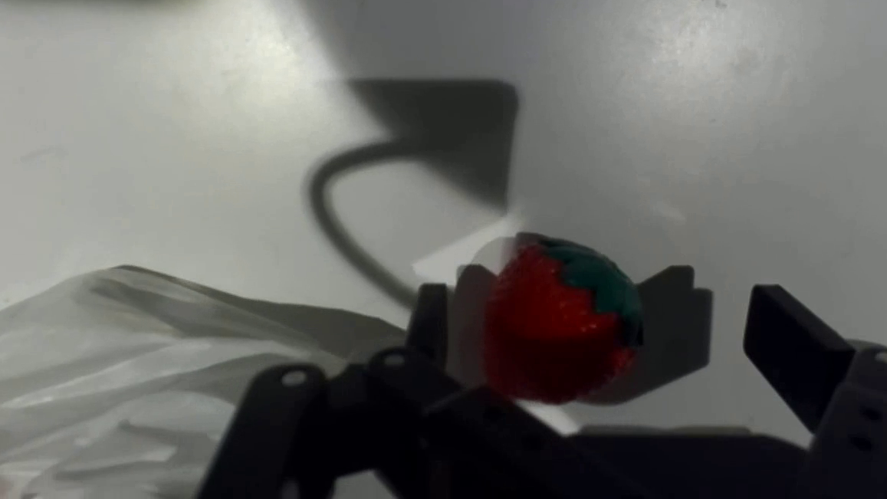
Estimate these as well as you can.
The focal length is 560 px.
Checking the strawberry against the bench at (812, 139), the farther from the camera turns out to be the bench.
The strawberry measures 4 cm across.
